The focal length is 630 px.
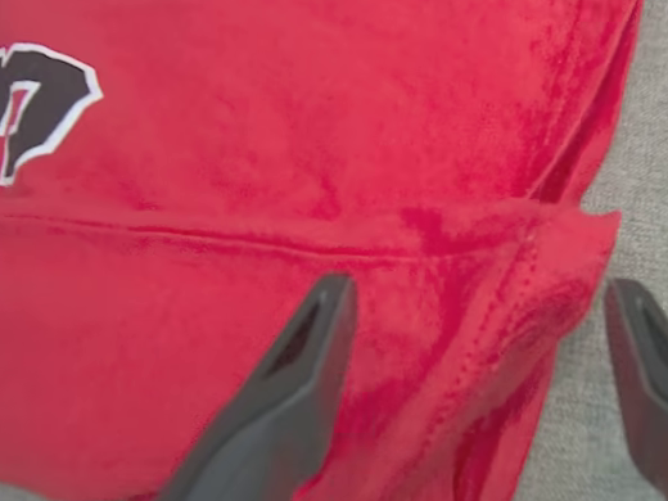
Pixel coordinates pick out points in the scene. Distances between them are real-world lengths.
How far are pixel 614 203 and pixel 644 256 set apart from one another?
0.01m

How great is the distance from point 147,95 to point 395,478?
5.44 inches

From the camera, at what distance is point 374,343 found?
0.422 feet

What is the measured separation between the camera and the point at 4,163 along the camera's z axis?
200mm

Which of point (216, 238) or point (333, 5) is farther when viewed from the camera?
point (333, 5)

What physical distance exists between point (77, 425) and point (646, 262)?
131 millimetres

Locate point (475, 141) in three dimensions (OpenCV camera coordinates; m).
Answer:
(0.036, -0.028, 0.158)

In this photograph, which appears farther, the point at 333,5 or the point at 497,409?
the point at 333,5

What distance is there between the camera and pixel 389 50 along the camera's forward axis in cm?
18.0

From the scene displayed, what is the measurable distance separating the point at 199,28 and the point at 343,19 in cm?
4.6

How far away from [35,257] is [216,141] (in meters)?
0.05

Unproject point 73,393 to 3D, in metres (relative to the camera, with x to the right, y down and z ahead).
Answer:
(-0.056, 0.032, 0.153)

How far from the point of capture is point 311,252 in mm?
148

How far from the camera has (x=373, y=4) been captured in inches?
7.48

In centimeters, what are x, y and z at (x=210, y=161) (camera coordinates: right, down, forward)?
(-3.3, -2.4, 17.9)

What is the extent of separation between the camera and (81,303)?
16.2 cm

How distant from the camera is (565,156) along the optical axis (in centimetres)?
14.8

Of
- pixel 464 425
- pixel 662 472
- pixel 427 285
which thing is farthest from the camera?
pixel 427 285

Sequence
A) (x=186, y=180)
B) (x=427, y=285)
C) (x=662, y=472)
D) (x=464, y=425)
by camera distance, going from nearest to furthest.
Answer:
(x=662, y=472), (x=464, y=425), (x=427, y=285), (x=186, y=180)

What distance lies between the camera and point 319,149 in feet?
0.56

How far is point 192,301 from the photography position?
0.15m
